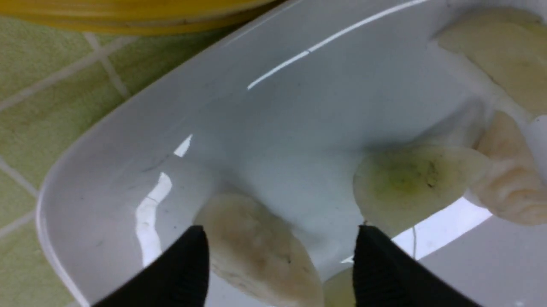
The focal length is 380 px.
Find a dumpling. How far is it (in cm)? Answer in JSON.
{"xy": [261, 260], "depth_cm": 13.5}
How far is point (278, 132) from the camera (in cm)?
14.3
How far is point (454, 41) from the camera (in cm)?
14.2
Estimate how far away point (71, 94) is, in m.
0.134
